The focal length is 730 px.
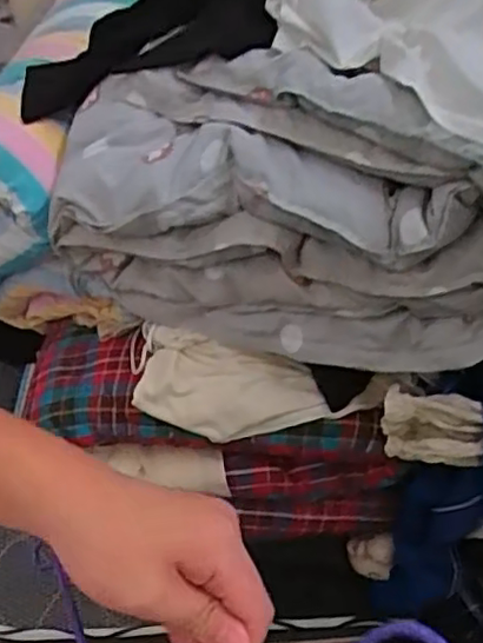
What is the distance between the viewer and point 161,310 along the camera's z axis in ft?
3.117

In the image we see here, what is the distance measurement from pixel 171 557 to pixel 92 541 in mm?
41

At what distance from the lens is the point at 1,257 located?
1.060 m

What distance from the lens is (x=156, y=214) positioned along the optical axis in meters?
0.839

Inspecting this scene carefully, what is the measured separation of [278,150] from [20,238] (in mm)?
392

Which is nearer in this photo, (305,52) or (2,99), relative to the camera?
(305,52)

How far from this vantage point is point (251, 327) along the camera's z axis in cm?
90.5

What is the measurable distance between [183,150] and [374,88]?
21.3 cm

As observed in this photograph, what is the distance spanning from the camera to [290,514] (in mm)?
965

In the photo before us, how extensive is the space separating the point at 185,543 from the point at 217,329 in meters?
0.605

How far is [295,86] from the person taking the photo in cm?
80.4

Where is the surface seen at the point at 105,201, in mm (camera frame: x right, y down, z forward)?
(-158, -131, 865)

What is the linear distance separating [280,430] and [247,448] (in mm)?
54

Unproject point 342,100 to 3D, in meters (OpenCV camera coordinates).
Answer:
(0.098, -0.213, 0.785)

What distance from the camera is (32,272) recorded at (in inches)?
42.24

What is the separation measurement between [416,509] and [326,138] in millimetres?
475

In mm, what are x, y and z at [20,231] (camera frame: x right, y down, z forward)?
(-297, -115, 995)

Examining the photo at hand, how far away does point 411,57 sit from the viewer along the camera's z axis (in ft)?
2.552

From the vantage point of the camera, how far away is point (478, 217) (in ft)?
2.635
